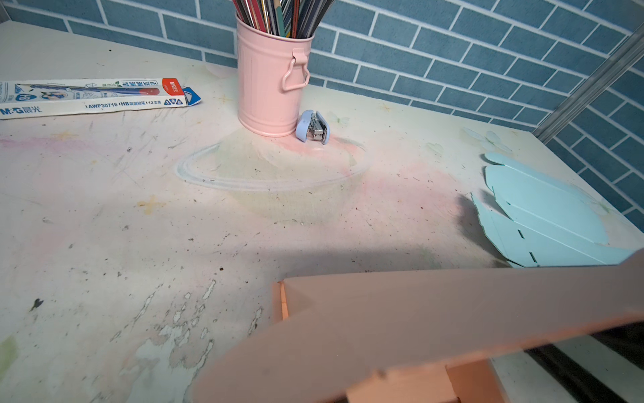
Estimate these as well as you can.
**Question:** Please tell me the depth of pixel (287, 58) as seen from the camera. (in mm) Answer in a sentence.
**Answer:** Pixel (287, 58) sits 264 millimeters from the camera.

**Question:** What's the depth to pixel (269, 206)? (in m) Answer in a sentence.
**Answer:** The range from the camera to pixel (269, 206) is 0.26 meters.

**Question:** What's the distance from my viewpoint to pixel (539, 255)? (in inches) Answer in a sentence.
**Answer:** The estimated depth of pixel (539, 255) from the camera is 12 inches.

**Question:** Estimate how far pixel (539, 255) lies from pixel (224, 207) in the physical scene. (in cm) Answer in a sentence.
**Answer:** The Euclidean distance from pixel (224, 207) to pixel (539, 255) measures 41 centimeters.

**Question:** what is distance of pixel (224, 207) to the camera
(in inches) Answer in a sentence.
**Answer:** The estimated depth of pixel (224, 207) from the camera is 10 inches.

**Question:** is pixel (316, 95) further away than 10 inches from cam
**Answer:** yes

